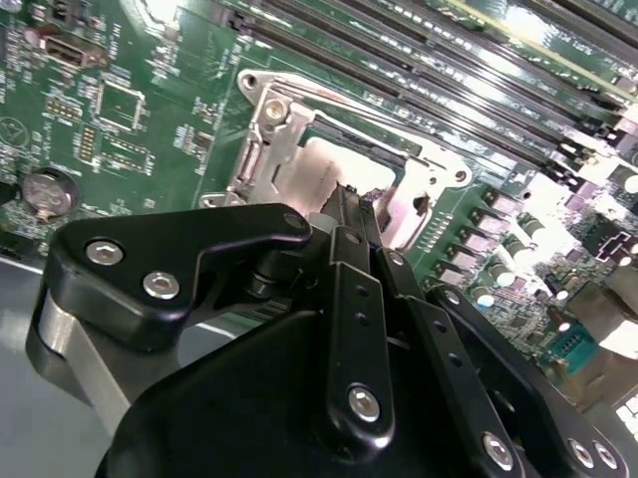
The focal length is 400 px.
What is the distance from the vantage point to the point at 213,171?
0.169 metres

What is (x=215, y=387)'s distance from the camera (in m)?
0.062

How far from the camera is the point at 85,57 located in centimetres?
13.5

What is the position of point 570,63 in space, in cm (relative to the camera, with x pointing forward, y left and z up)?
(14.4, -9.3, 6.4)

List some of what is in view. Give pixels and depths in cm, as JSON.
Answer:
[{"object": "cpu cover", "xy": [261, 149], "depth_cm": 15.7}]

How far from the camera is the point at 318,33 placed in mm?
139

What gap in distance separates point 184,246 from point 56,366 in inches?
1.36

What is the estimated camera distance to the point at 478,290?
7.65 inches

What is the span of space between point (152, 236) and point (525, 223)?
0.529ft

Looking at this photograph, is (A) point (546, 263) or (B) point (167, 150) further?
(A) point (546, 263)

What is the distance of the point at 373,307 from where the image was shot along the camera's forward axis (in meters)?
0.088

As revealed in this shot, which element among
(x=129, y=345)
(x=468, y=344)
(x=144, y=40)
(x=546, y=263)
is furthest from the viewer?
(x=546, y=263)

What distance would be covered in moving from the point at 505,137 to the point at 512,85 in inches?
0.80

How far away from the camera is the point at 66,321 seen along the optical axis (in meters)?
0.072

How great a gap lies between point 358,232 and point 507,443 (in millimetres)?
72

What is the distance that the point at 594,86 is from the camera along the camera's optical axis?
14.7 cm

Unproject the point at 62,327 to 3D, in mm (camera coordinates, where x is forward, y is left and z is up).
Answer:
(73, 48, -17)

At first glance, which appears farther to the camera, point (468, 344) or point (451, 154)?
point (451, 154)
